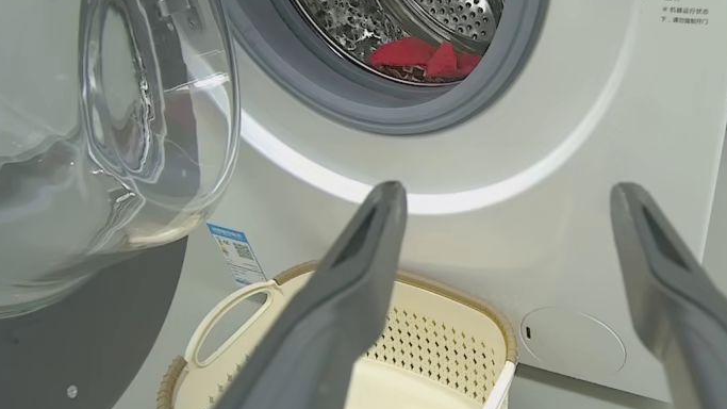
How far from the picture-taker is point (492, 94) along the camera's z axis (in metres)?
0.386

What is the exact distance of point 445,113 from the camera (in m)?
0.421

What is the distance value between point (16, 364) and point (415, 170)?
0.982ft

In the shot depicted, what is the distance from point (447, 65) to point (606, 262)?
8.99 inches

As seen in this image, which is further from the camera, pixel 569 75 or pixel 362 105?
pixel 362 105

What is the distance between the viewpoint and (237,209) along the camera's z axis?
629 mm

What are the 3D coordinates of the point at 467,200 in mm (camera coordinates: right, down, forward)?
(90, -4, 449)

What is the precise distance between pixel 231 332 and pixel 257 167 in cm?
16.3

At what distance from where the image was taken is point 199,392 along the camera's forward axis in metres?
0.503

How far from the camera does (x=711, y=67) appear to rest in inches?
10.88

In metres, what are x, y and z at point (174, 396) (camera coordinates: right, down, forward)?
(-0.152, 0.157, 0.473)

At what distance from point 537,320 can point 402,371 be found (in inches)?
6.68

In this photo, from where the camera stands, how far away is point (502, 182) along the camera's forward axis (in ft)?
1.398

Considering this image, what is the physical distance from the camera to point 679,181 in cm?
32.8

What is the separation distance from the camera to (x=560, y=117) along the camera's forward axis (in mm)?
367

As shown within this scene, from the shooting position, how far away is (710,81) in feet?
0.920

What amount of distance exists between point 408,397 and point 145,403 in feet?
0.999

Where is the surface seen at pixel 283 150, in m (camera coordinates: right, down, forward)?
(-0.077, -0.054, 0.545)

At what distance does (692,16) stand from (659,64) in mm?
34
